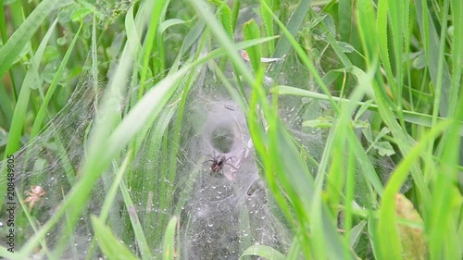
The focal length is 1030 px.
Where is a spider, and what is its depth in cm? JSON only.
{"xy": [218, 162], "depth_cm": 86.4}
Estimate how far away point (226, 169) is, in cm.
86.0
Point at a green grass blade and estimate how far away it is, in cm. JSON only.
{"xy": [53, 88], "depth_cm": 87.5}
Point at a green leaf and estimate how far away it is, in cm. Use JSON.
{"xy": [253, 50], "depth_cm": 81.2}
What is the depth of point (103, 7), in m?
0.960
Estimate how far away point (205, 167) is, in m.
0.861
